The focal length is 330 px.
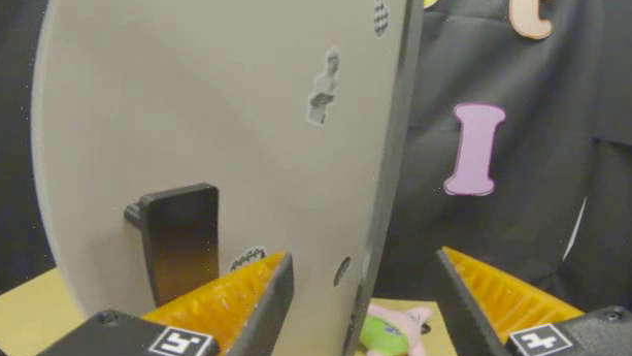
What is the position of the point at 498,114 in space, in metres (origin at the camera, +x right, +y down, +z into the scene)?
(0.575, -0.215, 0.917)

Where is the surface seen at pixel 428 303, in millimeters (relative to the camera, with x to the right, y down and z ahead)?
(348, 490, 976)

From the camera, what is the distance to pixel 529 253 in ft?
3.219

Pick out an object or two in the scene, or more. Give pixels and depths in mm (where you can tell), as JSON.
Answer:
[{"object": "dark handle", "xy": [181, 240]}, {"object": "plush toy", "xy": [393, 336], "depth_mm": 692}]

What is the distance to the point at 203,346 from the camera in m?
0.077

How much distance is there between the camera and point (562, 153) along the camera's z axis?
0.883 meters

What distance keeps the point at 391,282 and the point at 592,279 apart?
73.3 centimetres

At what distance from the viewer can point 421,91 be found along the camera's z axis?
974mm

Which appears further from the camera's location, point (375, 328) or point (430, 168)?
point (430, 168)

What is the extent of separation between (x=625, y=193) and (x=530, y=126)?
1.419 feet

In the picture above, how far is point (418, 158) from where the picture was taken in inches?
39.97

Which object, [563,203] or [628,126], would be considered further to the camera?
[563,203]

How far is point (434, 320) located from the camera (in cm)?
86.2

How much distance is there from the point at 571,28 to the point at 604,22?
0.165 meters

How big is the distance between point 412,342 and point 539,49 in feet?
3.530

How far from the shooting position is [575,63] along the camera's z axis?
0.800m

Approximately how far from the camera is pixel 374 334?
70.6cm
